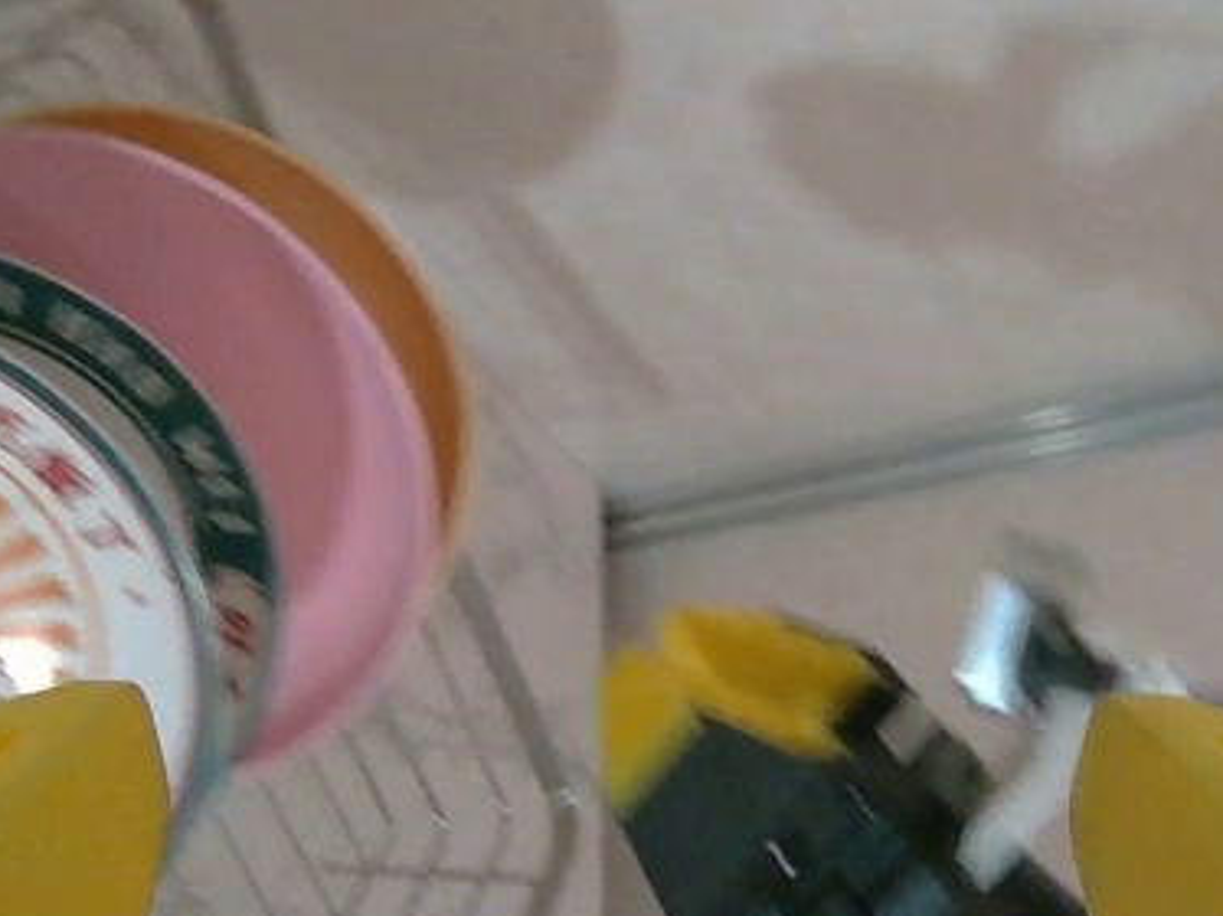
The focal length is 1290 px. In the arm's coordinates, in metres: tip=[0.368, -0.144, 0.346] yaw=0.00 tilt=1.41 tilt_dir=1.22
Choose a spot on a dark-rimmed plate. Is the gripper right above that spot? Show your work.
Dark-rimmed plate: pixel (210, 485)
Where the gripper would land: left of the picture
Offset right in the picture ≈ 0.112 m
Offset up in the picture ≈ 0.131 m
Picture right, in the arm's axes = (cos(yaw), sin(yaw)) = (cos(0.00), sin(0.00)) = (1.000, 0.000)
Picture up, in the arm's axes = (-sin(yaw), cos(yaw)) = (0.000, 1.000)
Move = offset right × picture right + offset up × picture up = 0.112 × (1.000, 0.000) + 0.131 × (0.000, 1.000) = (0.112, 0.131) m
New position = tip + move = (0.368, -0.144) + (0.112, 0.131) = (0.480, -0.013) m
Length of the move = √(0.112² + 0.131²) = 0.172 m
Lined up (within 0.02 m)? 0.172 ≥ 0.02, so no
